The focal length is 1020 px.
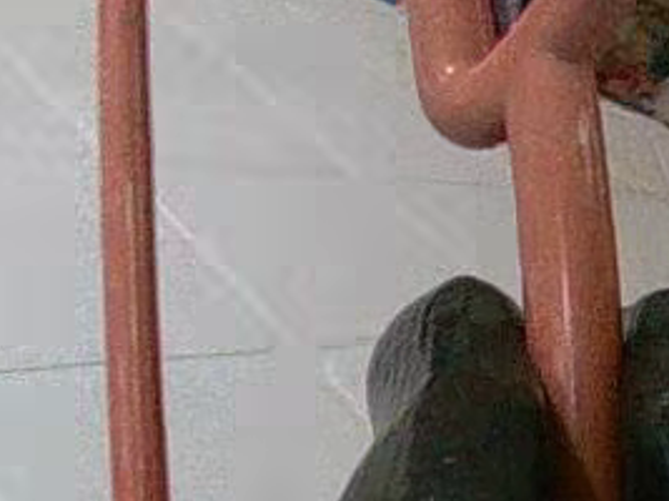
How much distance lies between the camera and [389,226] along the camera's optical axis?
0.44 metres

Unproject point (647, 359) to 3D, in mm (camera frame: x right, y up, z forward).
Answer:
(24, -9, 78)

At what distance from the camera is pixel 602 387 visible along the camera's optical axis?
0.08m

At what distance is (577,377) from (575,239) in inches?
0.47

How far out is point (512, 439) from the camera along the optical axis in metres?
0.07

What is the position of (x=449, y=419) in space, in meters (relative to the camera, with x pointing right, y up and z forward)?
(0.008, -0.012, 0.070)

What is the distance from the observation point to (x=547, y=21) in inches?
3.53

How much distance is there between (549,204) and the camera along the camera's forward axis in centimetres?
8.6

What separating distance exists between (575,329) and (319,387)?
0.24 metres

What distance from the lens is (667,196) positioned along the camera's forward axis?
63.8cm

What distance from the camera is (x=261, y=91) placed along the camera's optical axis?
52.5cm

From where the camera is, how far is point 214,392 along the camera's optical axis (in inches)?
11.91

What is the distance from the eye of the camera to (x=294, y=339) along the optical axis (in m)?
0.34

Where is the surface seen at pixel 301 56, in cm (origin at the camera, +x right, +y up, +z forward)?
(-1.7, 11.0, 59.3)
